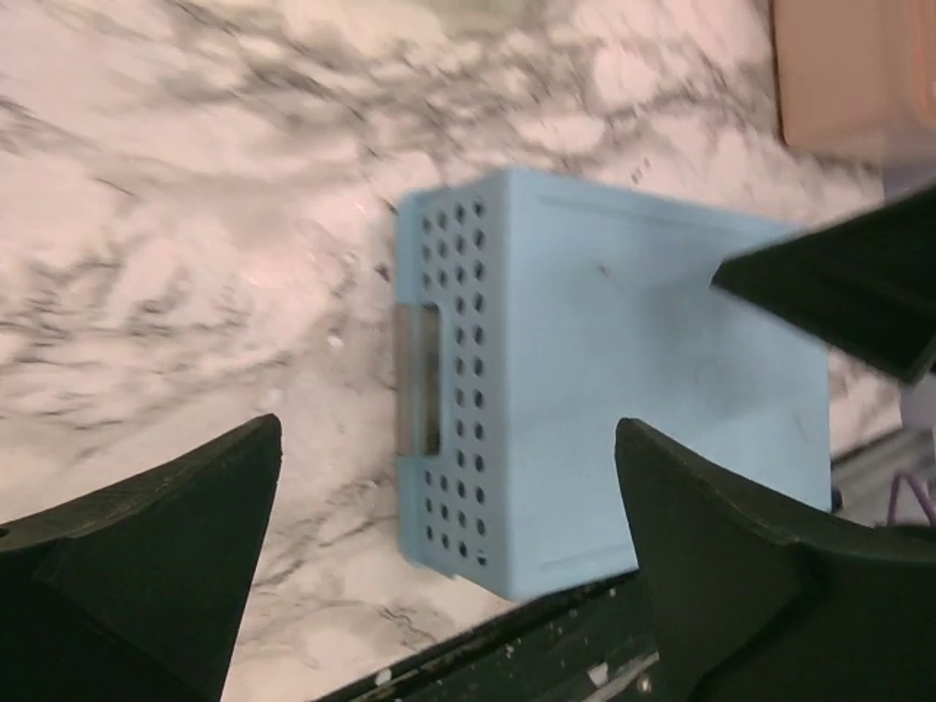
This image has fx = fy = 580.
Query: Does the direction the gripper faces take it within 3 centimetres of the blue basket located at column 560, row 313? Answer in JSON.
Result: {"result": false}
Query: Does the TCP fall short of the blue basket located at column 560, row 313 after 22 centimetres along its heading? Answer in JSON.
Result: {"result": false}
